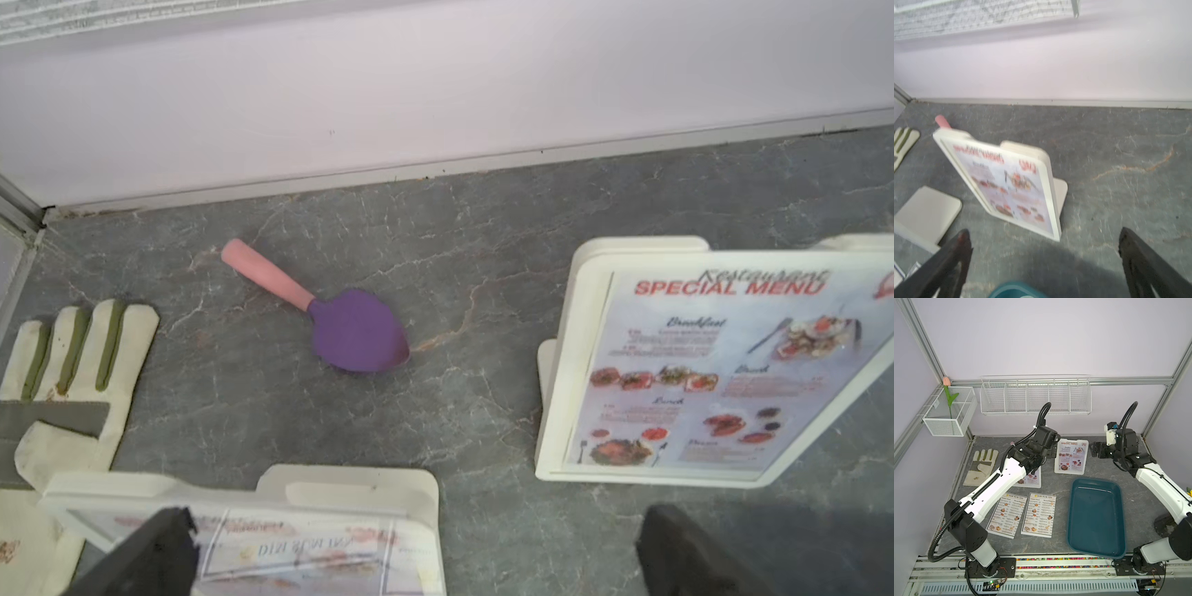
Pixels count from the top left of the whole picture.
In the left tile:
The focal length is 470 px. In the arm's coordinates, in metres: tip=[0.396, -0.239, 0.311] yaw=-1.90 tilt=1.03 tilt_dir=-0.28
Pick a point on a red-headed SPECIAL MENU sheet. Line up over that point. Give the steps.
Red-headed SPECIAL MENU sheet: pixel (734, 375)
Where the gripper would land: (427, 557)
Error right in the image ≈ 0.169 m
Error up in the image ≈ 0.082 m
Image right, in the arm's axes = (cos(yaw), sin(yaw)) = (cos(-1.90), sin(-1.90)) = (-0.323, -0.946)
Image up, in the arm's axes = (-sin(yaw), cos(yaw)) = (0.946, -0.323)
Move = error right × image right + error up × image up = 0.169 × (-0.323, -0.946) + 0.082 × (0.946, -0.323) = (0.023, -0.186) m
Target = tip + move = (0.396, -0.239) + (0.023, -0.186) = (0.419, -0.425) m
Length of the move = √(0.023² + (-0.186)²) = 0.187 m
Lined up before moving (within 0.02 m)? 0.187 ≥ 0.02, so no
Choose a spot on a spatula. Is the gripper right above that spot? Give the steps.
Spatula: pixel (319, 317)
Where the gripper would land: (427, 557)
Error right in the image ≈ -0.107 m
Error up in the image ≈ 0.195 m
Image right, in the arm's axes = (cos(yaw), sin(yaw)) = (cos(-1.90), sin(-1.90)) = (-0.323, -0.946)
Image up, in the arm's axes = (-sin(yaw), cos(yaw)) = (0.946, -0.323)
Move = error right × image right + error up × image up = -0.107 × (-0.323, -0.946) + 0.195 × (0.946, -0.323) = (0.219, 0.038) m
Target = tip + move = (0.396, -0.239) + (0.219, 0.038) = (0.615, -0.201) m
Length of the move = √(0.219² + 0.038²) = 0.222 m
Lined up (within 0.02 m)? 0.222 ≥ 0.02, so no
